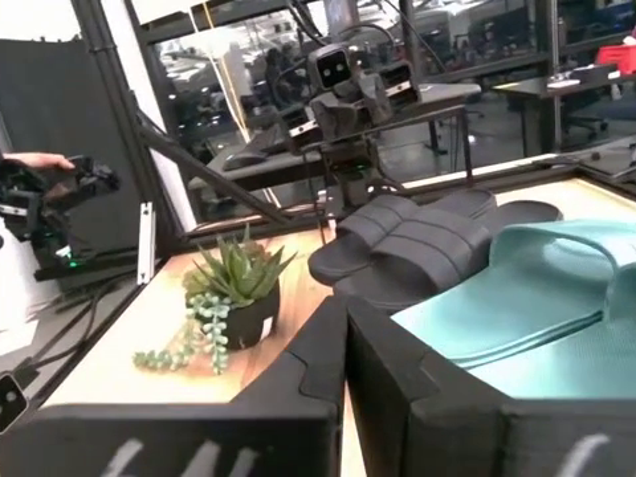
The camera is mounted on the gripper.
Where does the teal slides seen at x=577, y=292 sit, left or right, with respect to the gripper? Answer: right
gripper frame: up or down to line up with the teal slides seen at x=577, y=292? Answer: down
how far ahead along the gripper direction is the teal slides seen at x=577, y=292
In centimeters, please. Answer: about 17.1 cm
